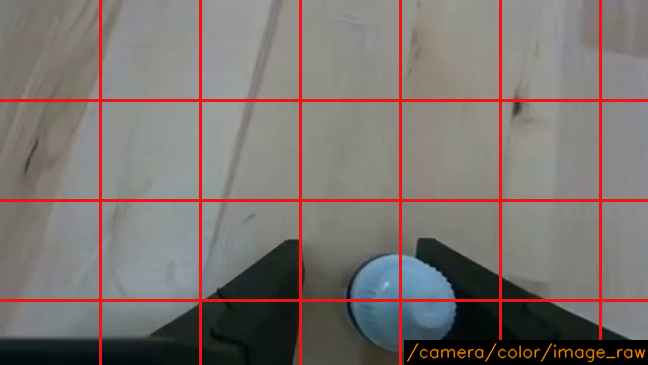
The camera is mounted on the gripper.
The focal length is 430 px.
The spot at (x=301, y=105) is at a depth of 11.2 cm.
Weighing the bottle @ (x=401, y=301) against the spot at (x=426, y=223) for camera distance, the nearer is the bottle @ (x=401, y=301).
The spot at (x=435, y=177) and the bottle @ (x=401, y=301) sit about 4.1 cm from each other.
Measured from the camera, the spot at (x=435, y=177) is 10.8 cm away.
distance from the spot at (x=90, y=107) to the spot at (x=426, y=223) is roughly 9.3 cm
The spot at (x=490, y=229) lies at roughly 10.6 cm from the camera.
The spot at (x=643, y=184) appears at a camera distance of 11.1 cm.
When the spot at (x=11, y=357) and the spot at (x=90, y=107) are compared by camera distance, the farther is the spot at (x=90, y=107).
